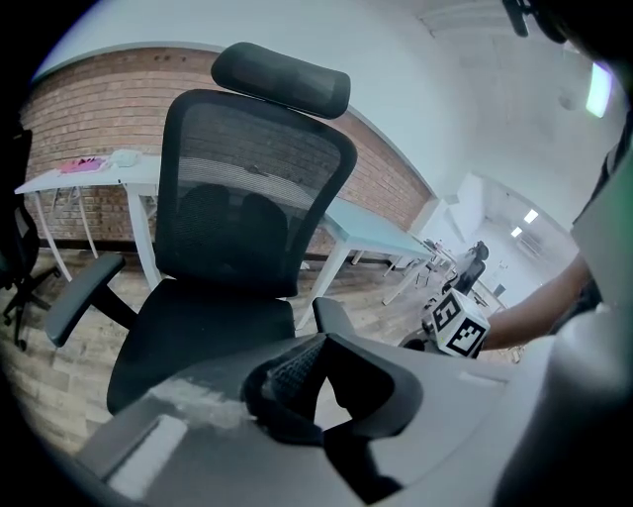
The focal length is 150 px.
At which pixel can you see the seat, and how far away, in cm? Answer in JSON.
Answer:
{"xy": [199, 332], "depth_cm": 30.7}

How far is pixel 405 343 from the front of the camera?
26.6cm

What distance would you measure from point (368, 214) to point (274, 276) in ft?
3.352

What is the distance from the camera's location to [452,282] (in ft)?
5.234

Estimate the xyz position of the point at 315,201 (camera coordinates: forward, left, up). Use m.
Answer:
(0.375, 0.015, 0.161)

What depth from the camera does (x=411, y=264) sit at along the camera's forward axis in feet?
8.403

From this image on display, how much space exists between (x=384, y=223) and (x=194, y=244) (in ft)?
4.098

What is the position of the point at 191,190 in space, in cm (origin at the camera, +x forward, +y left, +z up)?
(27.0, 31.0, 17.3)

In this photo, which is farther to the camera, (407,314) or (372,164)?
(407,314)

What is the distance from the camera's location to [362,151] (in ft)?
3.496

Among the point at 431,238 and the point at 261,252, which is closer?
the point at 261,252

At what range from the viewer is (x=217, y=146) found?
0.253m

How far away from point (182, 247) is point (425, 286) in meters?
3.249

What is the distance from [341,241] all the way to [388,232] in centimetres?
52.6

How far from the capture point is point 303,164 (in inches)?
12.95

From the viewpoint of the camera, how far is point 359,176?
4.028 feet

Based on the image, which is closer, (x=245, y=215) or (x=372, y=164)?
(x=245, y=215)

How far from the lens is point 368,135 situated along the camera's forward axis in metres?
0.984
